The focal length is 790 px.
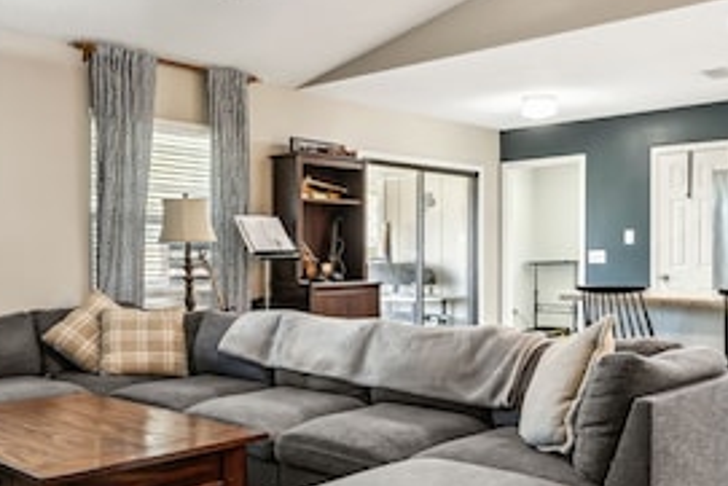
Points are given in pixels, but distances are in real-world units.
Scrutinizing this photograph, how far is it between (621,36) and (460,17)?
1.07 m

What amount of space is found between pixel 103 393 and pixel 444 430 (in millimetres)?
1959

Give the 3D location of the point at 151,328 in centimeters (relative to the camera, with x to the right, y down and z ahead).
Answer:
(-123, 50, 452)

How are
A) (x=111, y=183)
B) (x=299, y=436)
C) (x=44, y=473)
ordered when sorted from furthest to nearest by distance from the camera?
(x=111, y=183) > (x=299, y=436) > (x=44, y=473)

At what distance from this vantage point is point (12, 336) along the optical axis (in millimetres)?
4434

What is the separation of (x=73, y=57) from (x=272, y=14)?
1307 millimetres

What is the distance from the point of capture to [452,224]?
8035 millimetres

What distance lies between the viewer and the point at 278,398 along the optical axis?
3717 mm

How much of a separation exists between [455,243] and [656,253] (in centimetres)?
191

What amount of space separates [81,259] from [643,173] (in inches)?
195

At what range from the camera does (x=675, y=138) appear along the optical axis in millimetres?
7091

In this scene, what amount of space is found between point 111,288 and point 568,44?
3.31 meters

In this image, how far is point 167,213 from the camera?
5.00 metres

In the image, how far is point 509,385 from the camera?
3.23m

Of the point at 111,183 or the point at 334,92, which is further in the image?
the point at 334,92

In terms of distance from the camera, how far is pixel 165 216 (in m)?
5.00

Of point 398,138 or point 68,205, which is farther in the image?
point 398,138

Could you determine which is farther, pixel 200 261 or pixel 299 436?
pixel 200 261

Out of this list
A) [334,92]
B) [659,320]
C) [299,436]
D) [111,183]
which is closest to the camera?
[299,436]

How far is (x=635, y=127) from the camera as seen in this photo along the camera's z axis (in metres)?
7.37

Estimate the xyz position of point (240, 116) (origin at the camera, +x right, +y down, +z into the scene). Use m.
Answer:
(-0.92, -0.93, 5.85)

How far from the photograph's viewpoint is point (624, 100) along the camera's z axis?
22.3ft

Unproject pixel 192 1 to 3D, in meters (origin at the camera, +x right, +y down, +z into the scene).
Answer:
(-1.04, -1.45, 4.76)
